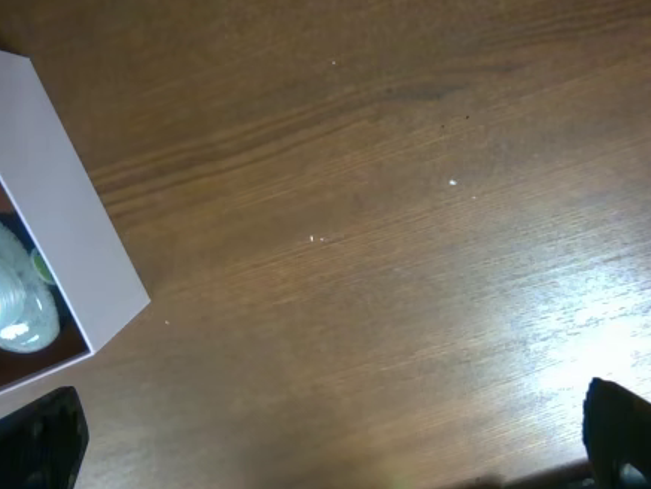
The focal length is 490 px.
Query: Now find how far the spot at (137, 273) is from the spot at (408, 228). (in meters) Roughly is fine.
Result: approximately 0.20 meters
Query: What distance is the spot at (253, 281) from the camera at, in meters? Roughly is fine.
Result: approximately 0.36 meters
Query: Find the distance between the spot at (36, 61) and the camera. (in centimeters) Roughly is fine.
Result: approximately 33 centimeters
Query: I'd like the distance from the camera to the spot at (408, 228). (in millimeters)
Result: approximately 352 millimeters
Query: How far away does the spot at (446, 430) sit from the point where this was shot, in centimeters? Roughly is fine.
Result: approximately 39 centimeters
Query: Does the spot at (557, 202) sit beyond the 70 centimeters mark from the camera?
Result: no
